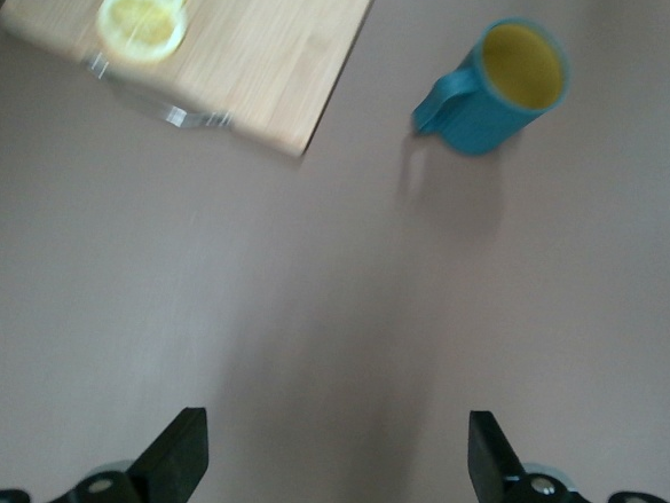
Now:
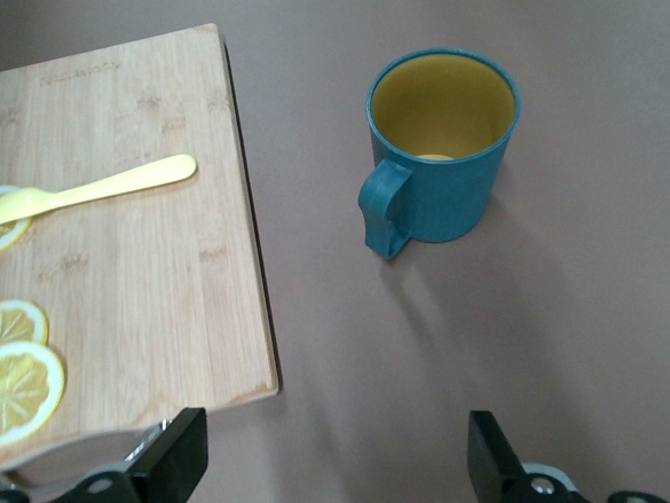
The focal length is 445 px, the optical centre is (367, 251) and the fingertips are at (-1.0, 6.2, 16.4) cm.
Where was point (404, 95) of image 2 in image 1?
[507, 44]
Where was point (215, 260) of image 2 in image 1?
[317, 48]
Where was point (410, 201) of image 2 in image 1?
[459, 107]
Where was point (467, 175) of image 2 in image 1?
[502, 117]
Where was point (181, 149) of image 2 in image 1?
out of view
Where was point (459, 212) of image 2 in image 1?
[478, 137]
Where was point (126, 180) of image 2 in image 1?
out of view
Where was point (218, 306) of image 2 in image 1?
[300, 78]
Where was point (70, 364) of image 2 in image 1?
[189, 35]
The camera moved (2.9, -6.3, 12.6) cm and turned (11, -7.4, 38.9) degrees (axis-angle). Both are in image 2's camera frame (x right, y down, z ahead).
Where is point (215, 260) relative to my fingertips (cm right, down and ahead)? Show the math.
Same point in image 1: (317, 48)
Lens distortion: small
With the camera's turn undone = (317, 48) rotated by (-11, 7.4, -38.9) degrees = (291, 192)
Parallax in x = 291 − 215 = 76 px
Pixels from centre = 291 − 367 = -76 px
Depth = (focal length × move right − pixels from centre × move ahead) / parallax = (445 × 2.9 − (-76) × 12.6) / 76 = (1290.5 − (-957.6)) / 76 = 2248.1 / 76 = 29.6 cm
Right of the camera = (x − centre x) × depth / focal length = (215 − 367) × 29.6 / 445 = -10.1 cm
Down from the camera = (y − centre y) × depth / focal length = (260 − 251) × 29.6 / 445 = 0.6 cm
From the fingertips = (right, down, depth) − fingertips = (-10.1, 0.6, 29.6) − (-1.0, 6.2, 16.4) = (-9.1, -5.6, 13.2) cm
Between the fingers? no
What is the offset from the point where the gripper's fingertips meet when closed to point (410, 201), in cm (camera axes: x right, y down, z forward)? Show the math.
Same point in image 1: (459, 107)
Lens distortion: small
With the camera's turn undone = (459, 107) rotated by (-11, 7.4, -38.9) degrees = (428, 146)
Parallax in y = 146 − 201 = -55 px
Pixels from centre = 146 − 251 = -105 px
Depth = (focal length × move down − pixels from centre × move ahead) / parallax = (445 × (-6.3) − (-105) × 12.6) / (-55) = (-2803.5 − (-1323)) / (-55) = -1480.5 / (-55) = 26.9 cm
Right of the camera = (x − centre x) × depth / focal length = (410 − 367) × 26.9 / 445 = 2.6 cm
Down from the camera = (y − centre y) × depth / focal length = (201 − 251) × 26.9 / 445 = -3.0 cm
From the fingertips = (right, down, depth) − fingertips = (2.6, -3.0, 26.9) − (-1.0, 6.2, 16.4) = (3.6, -9.2, 10.5) cm
Between the fingers? no
